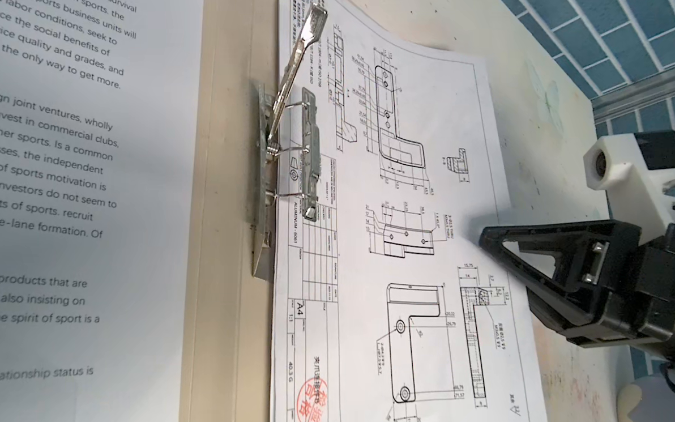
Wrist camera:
Can you tell me which is farther away, the diagram sheet at column 385, row 218 or the tan folder at column 226, row 218? Tell me briefly.

The diagram sheet is the more distant one.

Which is further into the scene, the surface at column 280, row 217 or the surface at column 663, row 60? Tell me briefly.

Looks like the surface at column 663, row 60.

Work out how far the surface at column 488, row 118 is from the camera's viewpoint. Tell me briefly.

I'd estimate 43.8 centimetres.

If you measured straight from the tan folder at column 226, row 218 to the diagram sheet at column 385, row 218 with a ruler, what would you get? Tell me briefly.

roughly 12.6 centimetres

